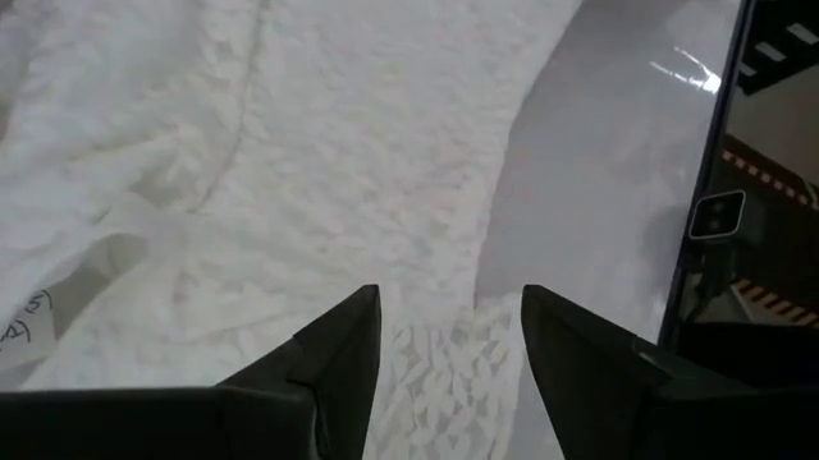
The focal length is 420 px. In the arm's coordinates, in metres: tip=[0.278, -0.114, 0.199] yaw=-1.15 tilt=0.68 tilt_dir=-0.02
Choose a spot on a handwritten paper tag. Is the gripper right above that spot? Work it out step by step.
Handwritten paper tag: pixel (27, 339)
Spot straight below the gripper: (337, 330)
Offset right in the picture ~ -0.181 m
Offset up in the picture ~ -0.008 m
Picture right, in the arm's axes = (cos(yaw), sin(yaw)) = (cos(-1.15), sin(-1.15)) = (0.408, -0.913)
Picture up, in the arm's axes = (-sin(yaw), cos(yaw)) = (0.913, 0.408)
Move = offset right * picture right + offset up * picture up = -0.181 * (0.408, -0.913) + (-0.008) * (0.913, 0.408) = (-0.081, 0.162) m
New position = tip + move = (0.278, -0.114) + (-0.081, 0.162) = (0.197, 0.048) m
Length of the move = sqrt((-0.081)**2 + 0.162**2) = 0.181 m
Lined up (within 0.02 m)? 0.181 >= 0.02, so no
